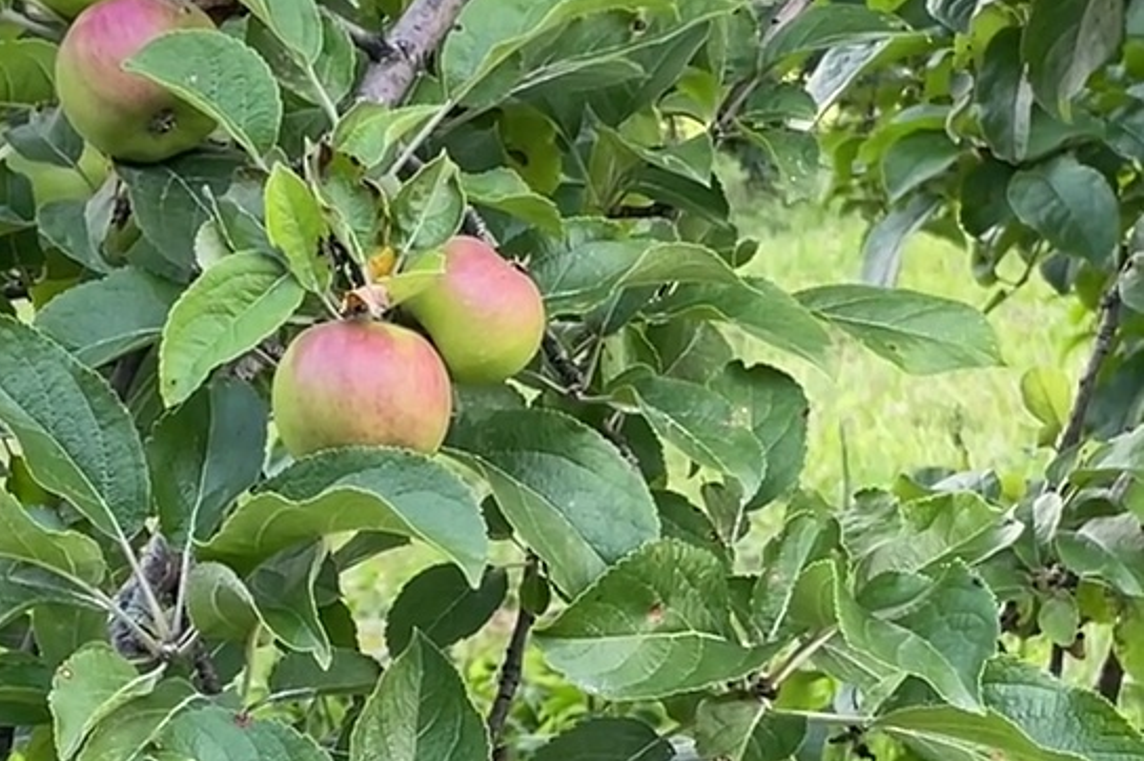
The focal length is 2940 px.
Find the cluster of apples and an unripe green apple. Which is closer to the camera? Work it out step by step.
Cluster of apples: pixel (156, 127), depth ≈ 101.2 cm
Unripe green apple: pixel (360, 387), depth ≈ 89.8 cm
Comparison: 89.8 < 101.2
Closer: unripe green apple
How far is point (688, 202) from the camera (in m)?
1.173
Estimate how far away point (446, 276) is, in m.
0.939
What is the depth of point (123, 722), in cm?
90.0
